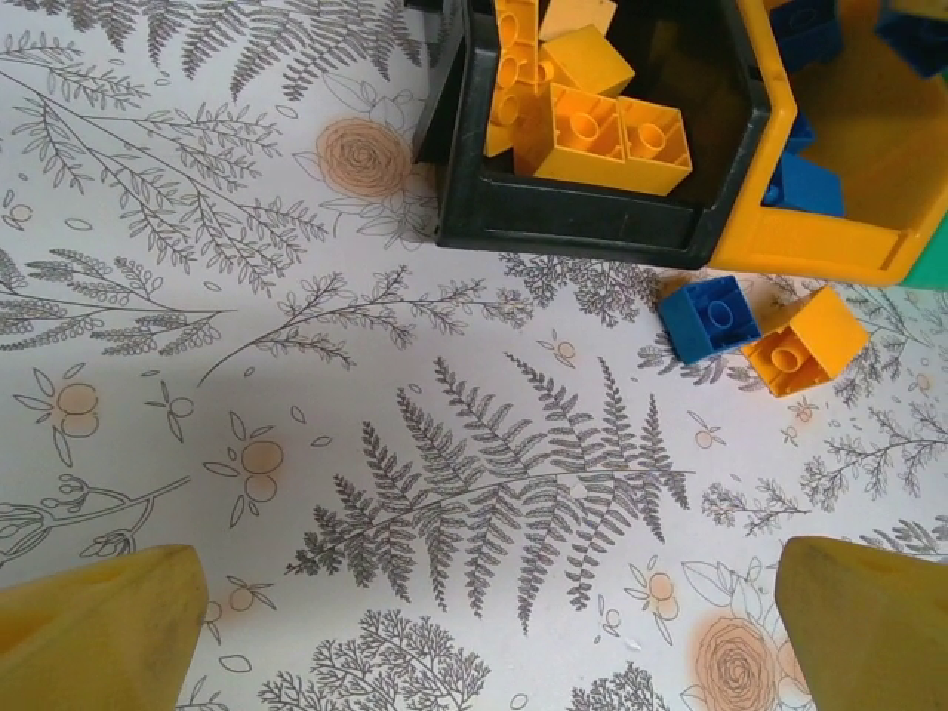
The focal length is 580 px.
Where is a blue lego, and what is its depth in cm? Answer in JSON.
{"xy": [708, 316], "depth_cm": 24.9}
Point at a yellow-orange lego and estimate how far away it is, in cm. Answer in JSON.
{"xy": [805, 341], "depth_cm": 24.8}
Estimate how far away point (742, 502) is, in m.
0.248
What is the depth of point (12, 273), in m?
0.182
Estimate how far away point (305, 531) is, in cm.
18.7
